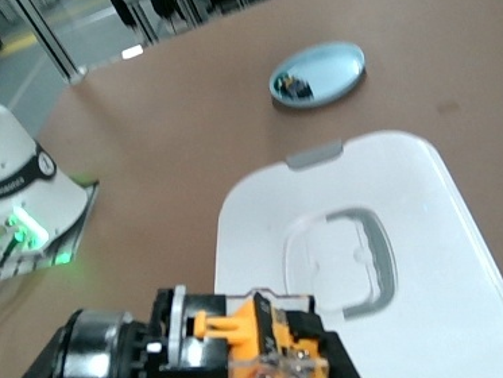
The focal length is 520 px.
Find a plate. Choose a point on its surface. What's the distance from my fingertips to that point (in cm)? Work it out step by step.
Where the fingertips would meet: pixel (203, 353), depth ≈ 16.4 cm
Plate: pixel (317, 76), depth ≈ 100.1 cm
Ahead = object depth − fingertip depth = 100.1 − 16.4 = 83.7 cm
Right of the fingertips ≈ 16.3 cm
Down from the fingertips ≈ -22.5 cm
Distance = √(ahead² + right² + down²) = √(83.7² + 16.3² + (-22.5)²) = 88.2 cm
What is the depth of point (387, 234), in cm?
44.3
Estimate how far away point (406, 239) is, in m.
0.43
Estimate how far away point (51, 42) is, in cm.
142.7
